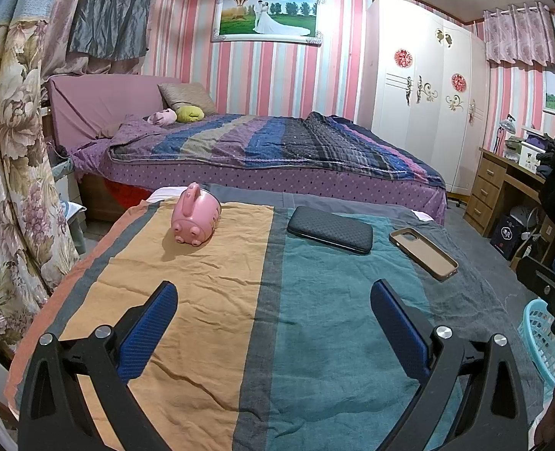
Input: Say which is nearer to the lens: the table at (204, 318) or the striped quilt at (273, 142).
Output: That's the table.
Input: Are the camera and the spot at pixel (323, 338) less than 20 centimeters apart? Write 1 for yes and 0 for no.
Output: 0
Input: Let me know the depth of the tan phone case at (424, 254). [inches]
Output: Looks like 14.9 inches.
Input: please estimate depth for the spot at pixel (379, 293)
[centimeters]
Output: Approximately 10.4 centimeters.
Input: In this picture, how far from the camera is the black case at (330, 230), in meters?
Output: Roughly 0.410 meters from the viewpoint.
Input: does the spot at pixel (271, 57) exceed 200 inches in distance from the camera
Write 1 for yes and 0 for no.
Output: 0
